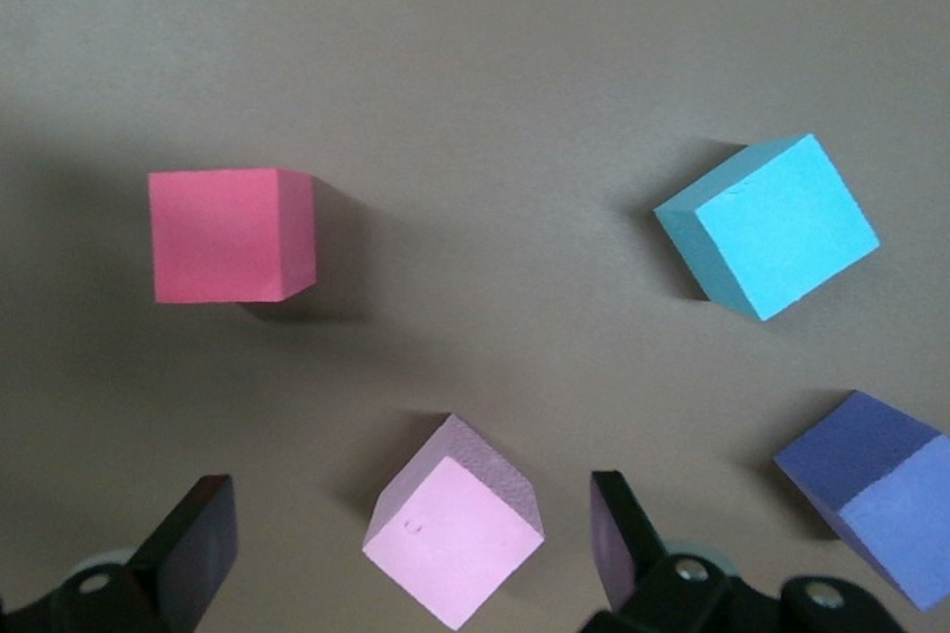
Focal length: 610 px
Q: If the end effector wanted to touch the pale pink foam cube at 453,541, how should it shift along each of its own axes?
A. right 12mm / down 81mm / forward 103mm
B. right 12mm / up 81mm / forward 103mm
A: A
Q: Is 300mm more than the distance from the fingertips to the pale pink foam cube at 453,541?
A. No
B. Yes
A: B
